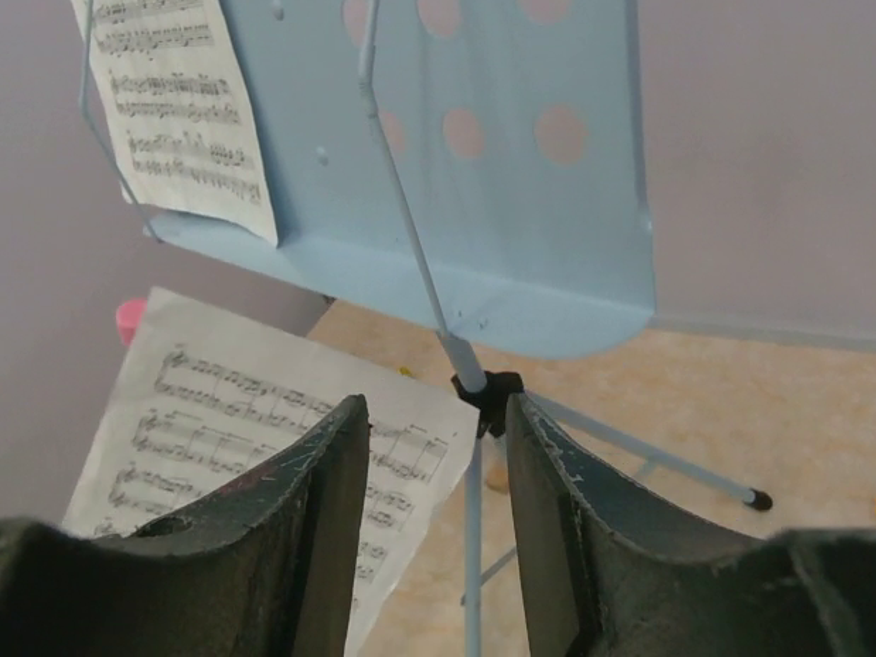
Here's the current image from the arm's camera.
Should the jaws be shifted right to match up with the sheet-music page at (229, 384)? Nope.
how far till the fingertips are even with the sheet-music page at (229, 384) That'd be 0.111 m.
